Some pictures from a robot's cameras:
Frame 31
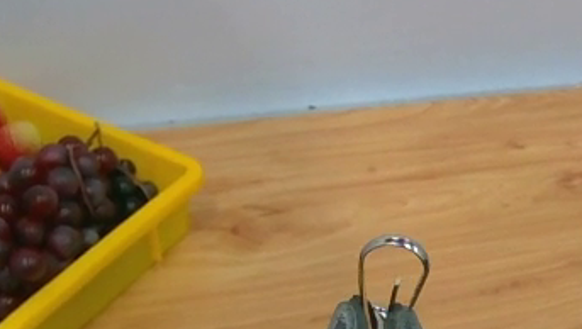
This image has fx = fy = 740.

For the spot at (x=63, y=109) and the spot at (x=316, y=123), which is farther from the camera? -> Of the spot at (x=63, y=109) and the spot at (x=316, y=123), the more remote from the camera is the spot at (x=316, y=123).
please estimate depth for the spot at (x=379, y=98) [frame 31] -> The spot at (x=379, y=98) is at a depth of 779 millimetres.
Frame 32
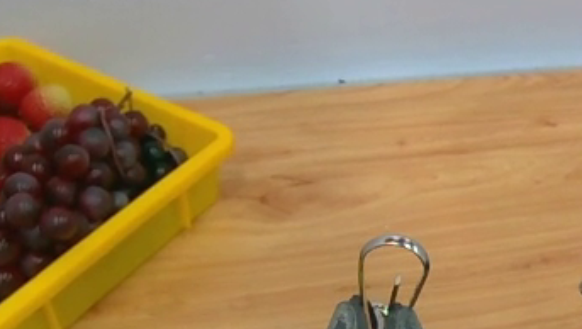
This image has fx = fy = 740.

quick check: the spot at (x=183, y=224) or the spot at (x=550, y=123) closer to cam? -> Looking at the spot at (x=183, y=224) and the spot at (x=550, y=123), the camera sits closer to the spot at (x=183, y=224).
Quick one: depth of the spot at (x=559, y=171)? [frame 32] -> The distance from the camera to the spot at (x=559, y=171) is 626 millimetres.
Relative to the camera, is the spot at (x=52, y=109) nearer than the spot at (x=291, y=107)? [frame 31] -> yes
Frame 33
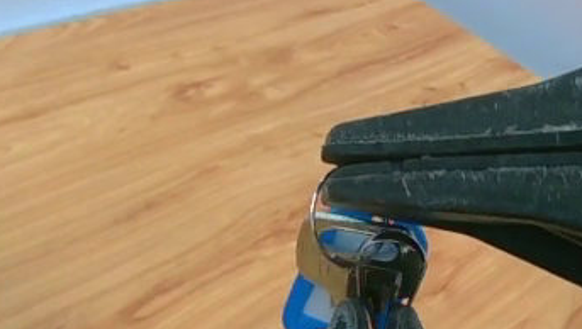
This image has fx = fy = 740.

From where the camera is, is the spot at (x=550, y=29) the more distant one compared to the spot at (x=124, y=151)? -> yes
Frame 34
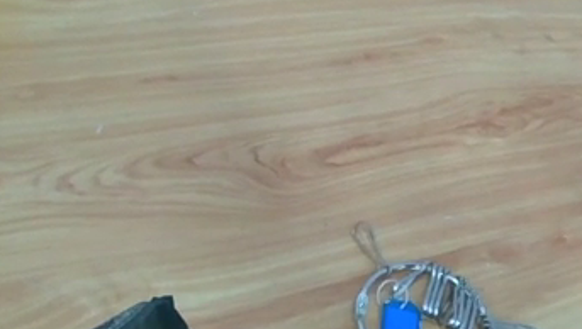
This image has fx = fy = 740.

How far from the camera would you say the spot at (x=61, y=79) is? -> From the viewpoint of this photo, the spot at (x=61, y=79) is 479 millimetres away.
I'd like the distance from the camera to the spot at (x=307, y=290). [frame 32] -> The spot at (x=307, y=290) lies at roughly 520 millimetres from the camera.
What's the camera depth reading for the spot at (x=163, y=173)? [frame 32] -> The camera is separated from the spot at (x=163, y=173) by 555 millimetres.
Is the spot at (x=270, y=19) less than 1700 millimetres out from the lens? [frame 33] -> yes
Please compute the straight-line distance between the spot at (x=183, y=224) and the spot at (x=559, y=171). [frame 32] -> A string stretched from the spot at (x=183, y=224) to the spot at (x=559, y=171) would measure 324 millimetres.
